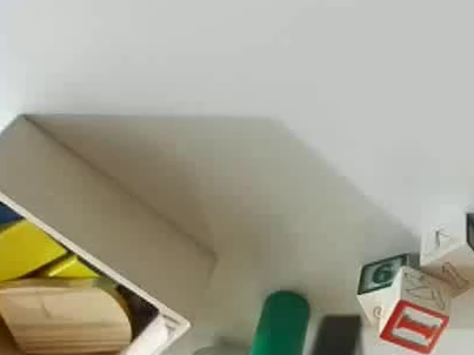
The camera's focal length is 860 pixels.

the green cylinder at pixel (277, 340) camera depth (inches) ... 19.7
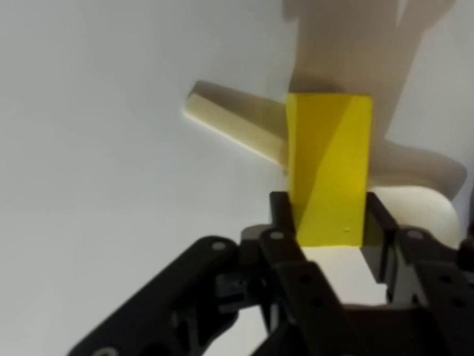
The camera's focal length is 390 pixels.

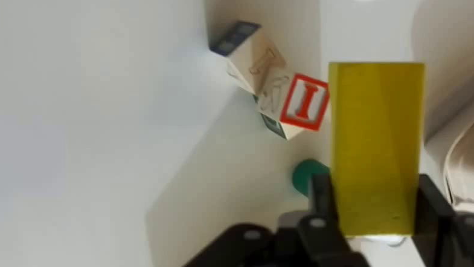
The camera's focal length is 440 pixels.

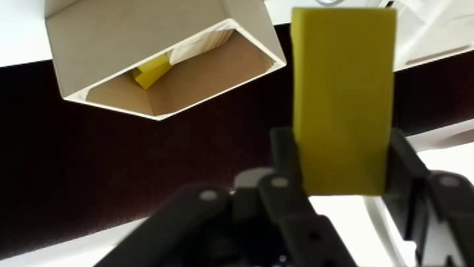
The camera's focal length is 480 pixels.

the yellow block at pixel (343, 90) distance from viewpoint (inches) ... 5.6
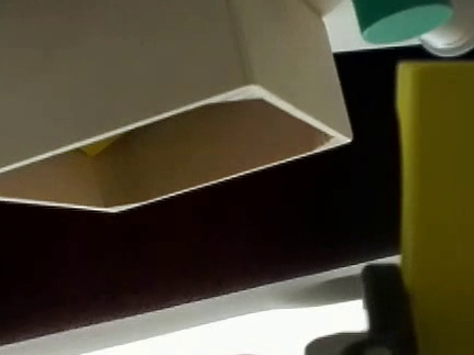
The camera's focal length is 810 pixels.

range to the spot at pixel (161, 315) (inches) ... 38.5
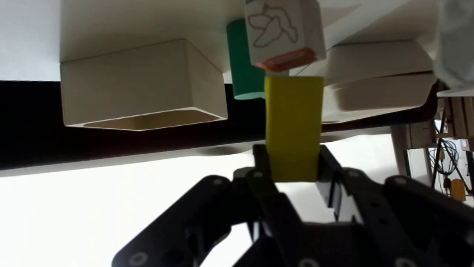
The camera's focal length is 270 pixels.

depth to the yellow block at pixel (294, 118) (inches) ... 5.7
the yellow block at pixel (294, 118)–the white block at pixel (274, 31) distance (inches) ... 1.8
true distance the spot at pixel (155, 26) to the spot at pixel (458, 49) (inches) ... 7.8
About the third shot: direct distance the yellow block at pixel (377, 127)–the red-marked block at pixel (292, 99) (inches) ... 4.6
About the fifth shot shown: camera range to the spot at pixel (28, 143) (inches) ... 11.4
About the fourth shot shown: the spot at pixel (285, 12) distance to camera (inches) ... 18.5
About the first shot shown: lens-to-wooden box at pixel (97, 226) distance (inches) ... 19.3
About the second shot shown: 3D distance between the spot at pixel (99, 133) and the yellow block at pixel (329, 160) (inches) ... 3.8
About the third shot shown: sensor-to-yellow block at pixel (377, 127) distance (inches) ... 5.6
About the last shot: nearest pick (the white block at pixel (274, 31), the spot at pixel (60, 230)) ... white block at pixel (274, 31)
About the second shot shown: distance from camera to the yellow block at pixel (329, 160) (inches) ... 6.2
